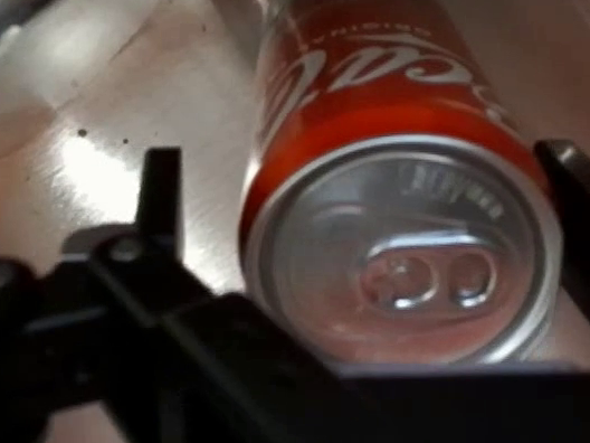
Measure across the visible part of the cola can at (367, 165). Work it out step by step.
Real size ≈ 4.9 cm
Edge pixels: (249, 165), (536, 165)
Size in pixels = 536 - 249 = 287 px
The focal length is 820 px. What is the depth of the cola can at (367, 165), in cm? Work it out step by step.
Distance from the camera = focal length × real size / size in pixels = 820 × 4.9 / 287 = 14.0 cm
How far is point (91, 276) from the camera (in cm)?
11.9
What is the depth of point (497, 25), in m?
0.22
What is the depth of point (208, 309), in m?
0.10
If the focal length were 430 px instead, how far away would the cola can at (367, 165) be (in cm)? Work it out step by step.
Distance from the camera = focal length × real size / size in pixels = 430 × 4.9 / 287 = 7.3 cm
